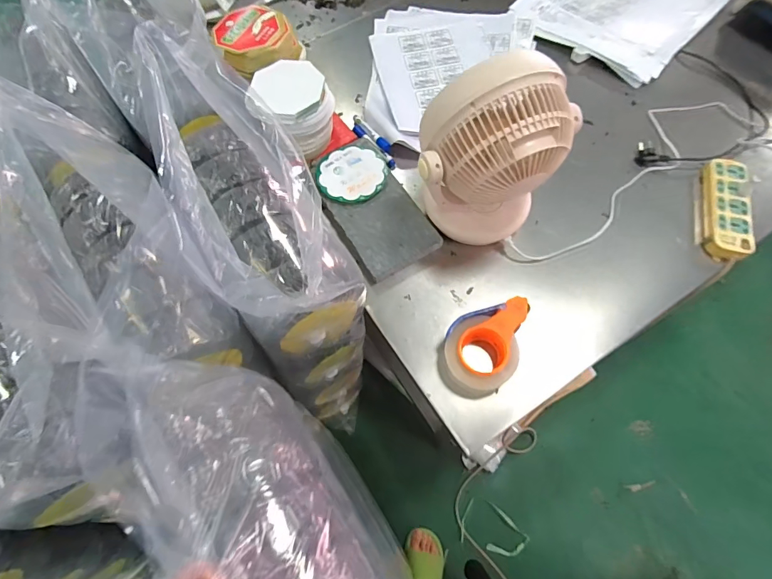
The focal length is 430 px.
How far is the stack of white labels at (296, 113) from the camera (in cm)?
85.2
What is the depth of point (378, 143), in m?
0.91
